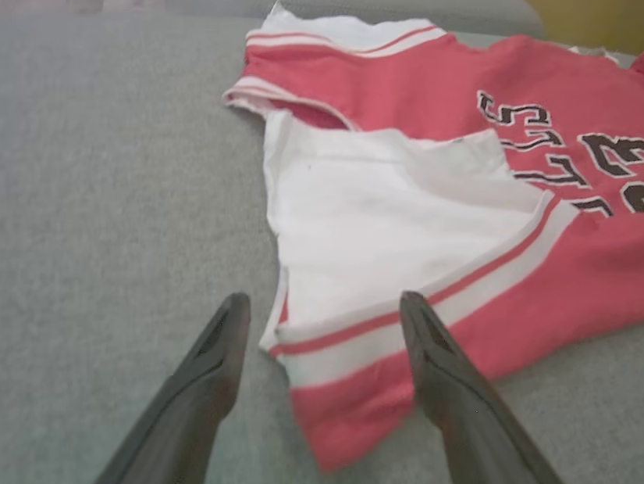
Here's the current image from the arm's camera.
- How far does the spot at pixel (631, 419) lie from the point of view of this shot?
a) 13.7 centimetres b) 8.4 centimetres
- a
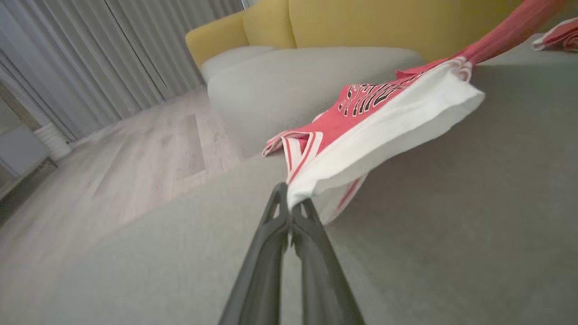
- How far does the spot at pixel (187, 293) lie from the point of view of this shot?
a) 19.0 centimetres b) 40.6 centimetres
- a
